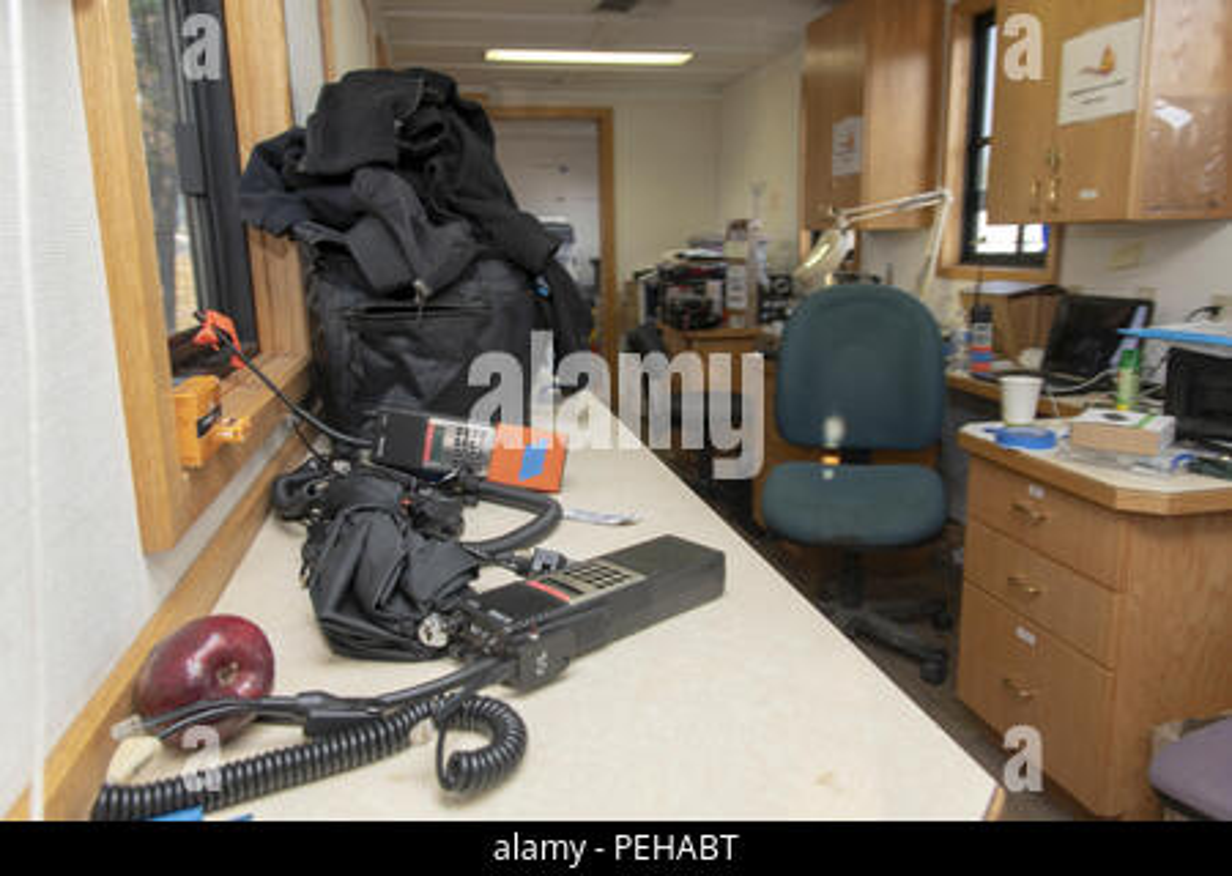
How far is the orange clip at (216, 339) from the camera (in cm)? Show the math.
Opposite edges: (194, 333), (246, 364)
Real span ≈ 7.3 cm
Span in the image = √((246 − 194)² + (364 − 333)²) = 61 px
Focal length ≈ 860 px
Distance from the camera = focal length × real span ÷ span in the image = 860 × 7.3 ÷ 61 = 102.9 cm
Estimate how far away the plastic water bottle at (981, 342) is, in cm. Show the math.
Opposite edges: (981, 302), (981, 373)
Real span ≈ 24.0 cm
Span in the image = 373 − 302 = 71 px
Distance from the camera = focal length × real span ÷ span in the image = 860 × 24.0 ÷ 71 = 290.7 cm
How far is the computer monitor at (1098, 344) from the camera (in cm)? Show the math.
Opposite edges: (1052, 323), (1150, 323)
Real span ≈ 29.4 cm
Span in the image = 1150 − 1052 = 98 px
Distance from the camera = focal length × real span ÷ span in the image = 860 × 29.4 ÷ 98 = 258.0 cm
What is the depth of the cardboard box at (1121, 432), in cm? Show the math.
Opposite edges: (1069, 425), (1174, 438)
Real span ≈ 21.0 cm
Span in the image = √((1174 − 1069)² + (438 − 425)²) = 106 px
Distance from the camera = focal length × real span ÷ span in the image = 860 × 21.0 ÷ 106 = 170.4 cm
